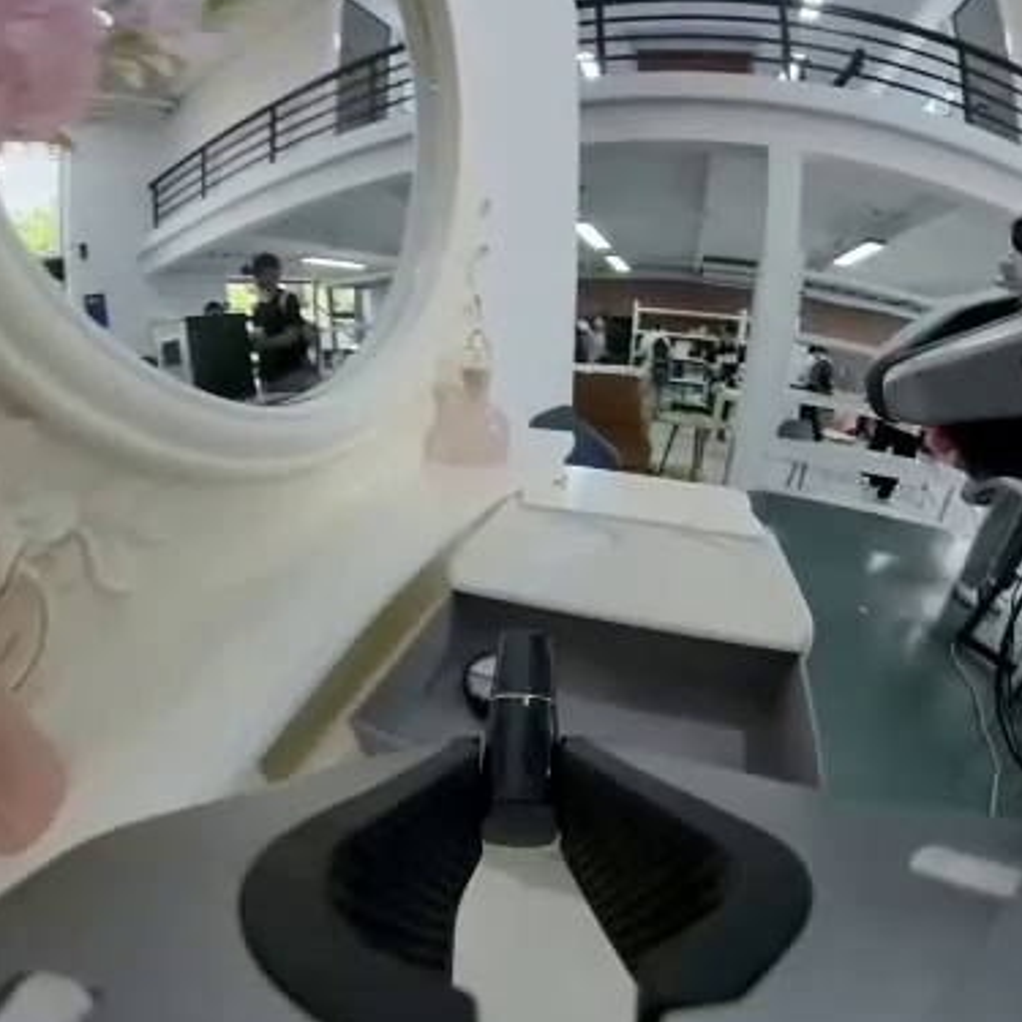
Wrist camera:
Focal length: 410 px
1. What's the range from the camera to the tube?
around 10.4 centimetres
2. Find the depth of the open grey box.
around 25.3 centimetres
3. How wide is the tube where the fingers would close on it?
around 1.9 centimetres
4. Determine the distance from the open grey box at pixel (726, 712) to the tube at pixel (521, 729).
around 21.7 centimetres
